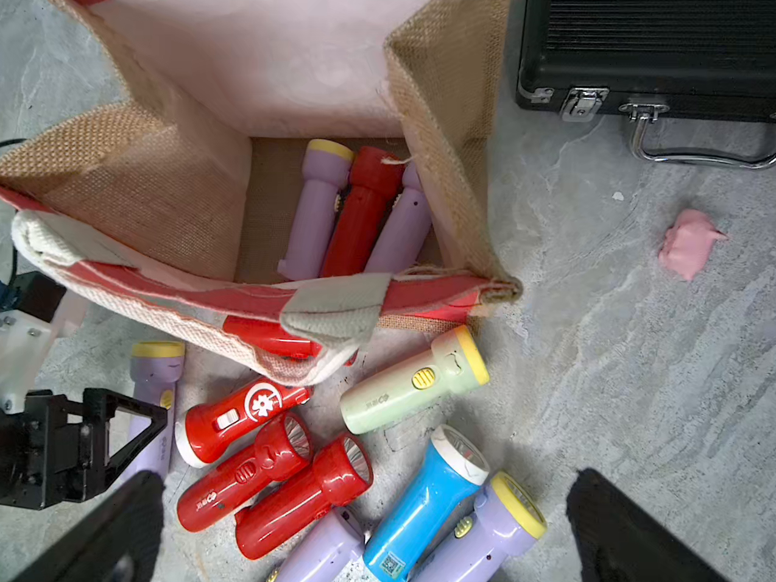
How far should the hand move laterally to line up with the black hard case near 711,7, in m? Right: 0.263 m
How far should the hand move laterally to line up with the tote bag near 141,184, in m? Left: 0.132 m
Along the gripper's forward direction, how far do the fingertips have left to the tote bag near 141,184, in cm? 17.8 cm
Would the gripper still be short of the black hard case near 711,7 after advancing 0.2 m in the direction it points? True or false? True
